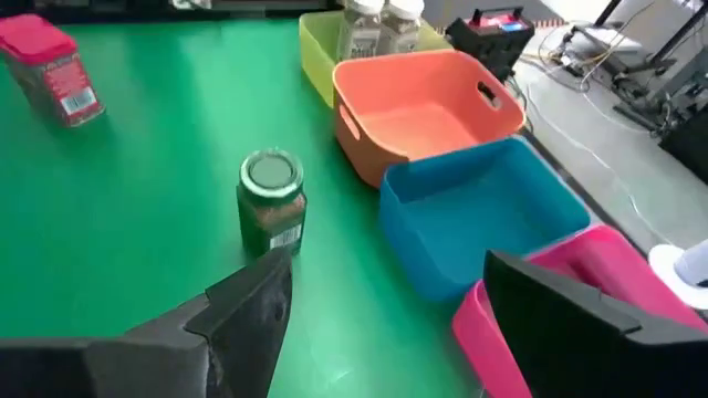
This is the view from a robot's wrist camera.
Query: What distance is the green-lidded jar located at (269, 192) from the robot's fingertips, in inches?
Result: around 6.0 inches
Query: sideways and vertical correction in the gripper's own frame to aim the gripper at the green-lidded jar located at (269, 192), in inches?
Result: left: 2.8 inches, down: 1.0 inches
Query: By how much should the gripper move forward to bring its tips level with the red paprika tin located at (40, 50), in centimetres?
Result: around 24.4 centimetres
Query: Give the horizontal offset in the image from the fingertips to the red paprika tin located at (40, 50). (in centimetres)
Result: left: 29.3 centimetres
